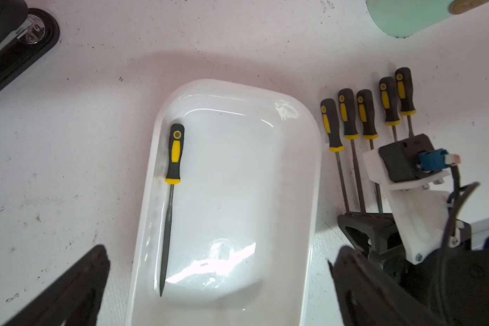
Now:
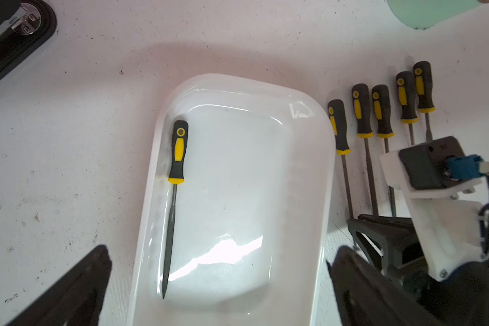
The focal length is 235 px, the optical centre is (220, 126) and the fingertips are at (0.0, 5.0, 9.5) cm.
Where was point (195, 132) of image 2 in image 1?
[191, 135]
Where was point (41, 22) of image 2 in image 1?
[45, 32]
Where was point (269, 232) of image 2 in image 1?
[262, 230]
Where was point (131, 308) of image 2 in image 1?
[130, 306]
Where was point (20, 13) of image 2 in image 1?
[26, 24]
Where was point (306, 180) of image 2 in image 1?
[296, 179]
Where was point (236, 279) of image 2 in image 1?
[231, 276]
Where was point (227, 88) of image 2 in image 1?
[220, 93]
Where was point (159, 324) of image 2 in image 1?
[157, 321]
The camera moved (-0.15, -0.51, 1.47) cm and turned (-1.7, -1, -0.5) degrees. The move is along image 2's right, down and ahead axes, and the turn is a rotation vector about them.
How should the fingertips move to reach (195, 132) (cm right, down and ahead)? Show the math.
In image 1: (191, 135)
Lens distortion: small
Corrected for the turn = (191, 135) rotated by (1.7, 1, 0.5) degrees = (195, 128)
Shift in y = 128 - 132 = -4 px, too small to triangulate
Estimated depth ≈ 26.0 cm
Right of the camera = (x - centre x) × depth / focal length = (195 - 220) × 26.0 / 235 = -2.8 cm
Down from the camera = (y - centre y) × depth / focal length = (132 - 126) × 26.0 / 235 = 0.7 cm
From the fingertips = (right, down, depth) - fingertips = (-2.8, 0.7, 26.0) - (0.0, 5.0, 9.5) = (-2.8, -4.3, 16.5) cm
If I closed now, would that point be between the fingertips? no
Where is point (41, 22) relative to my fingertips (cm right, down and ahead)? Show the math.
In image 1: (45, 32)
Lens distortion: small
Corrected for the turn = (45, 32) rotated by (1.7, 1, 0.5) degrees = (50, 24)
Shift in x = 50 - 41 = 9 px, too small to triangulate
Estimated depth ≈ 22.9 cm
Right of the camera ≈ -17.6 cm
Down from the camera ≈ -9.5 cm
From the fingertips = (right, down, depth) - fingertips = (-17.6, -9.5, 22.9) - (0.0, 5.0, 9.5) = (-17.6, -14.5, 13.4) cm
If I closed now, would that point be between the fingertips? no
